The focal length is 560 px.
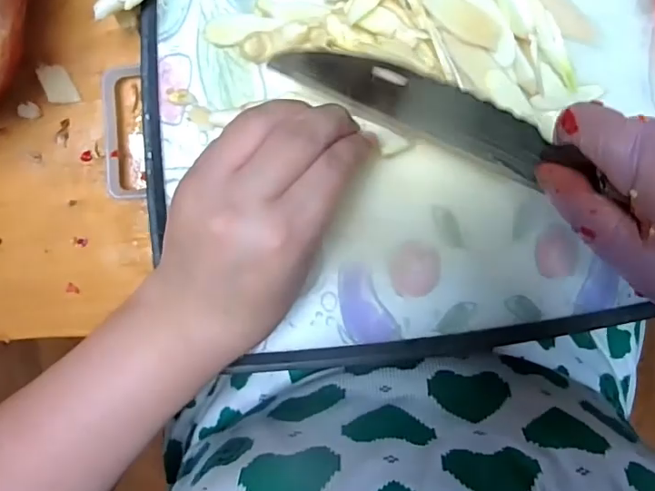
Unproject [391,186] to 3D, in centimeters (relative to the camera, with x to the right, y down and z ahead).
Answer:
(3.6, -3.3, 31.5)

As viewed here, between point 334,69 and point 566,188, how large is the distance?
0.136 m

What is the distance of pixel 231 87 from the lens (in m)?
0.308

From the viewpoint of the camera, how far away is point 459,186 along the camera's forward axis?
1.032ft

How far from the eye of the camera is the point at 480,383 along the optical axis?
0.332 meters

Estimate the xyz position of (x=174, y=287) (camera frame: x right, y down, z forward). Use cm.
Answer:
(-7.2, 2.1, 25.7)

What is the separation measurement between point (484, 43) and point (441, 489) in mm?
230

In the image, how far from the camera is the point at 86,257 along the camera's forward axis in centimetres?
33.3

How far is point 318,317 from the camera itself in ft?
1.069

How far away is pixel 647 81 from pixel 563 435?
0.745 feet

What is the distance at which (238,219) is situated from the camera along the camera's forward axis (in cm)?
22.8

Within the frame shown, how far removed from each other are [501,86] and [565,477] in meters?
0.212

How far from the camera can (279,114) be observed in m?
0.246

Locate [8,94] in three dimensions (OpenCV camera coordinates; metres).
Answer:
(-0.213, -0.092, 0.318)

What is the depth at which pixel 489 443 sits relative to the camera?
0.900 ft

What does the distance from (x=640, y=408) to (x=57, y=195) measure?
4.307 feet

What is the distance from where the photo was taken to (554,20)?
0.296m
